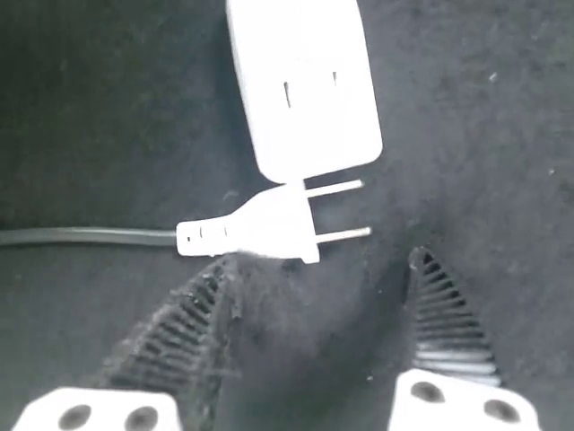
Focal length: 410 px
Question: The surface at (500,39) — depth? No need to be exact.
Answer: 12 cm

Question: Checking: how far is the surface at (54,253) from my camera right now? No need to be exact.
Answer: 11 cm

Question: What's the depth of the surface at (80,127) in this frame? No need to be exact.
Answer: 11 cm

Question: What distance is the surface at (227,258) from the camera at? No need to be exact.
Answer: 12 cm

Question: Checking: how far is the surface at (404,57) from my camera right now? No need to be exact.
Answer: 11 cm

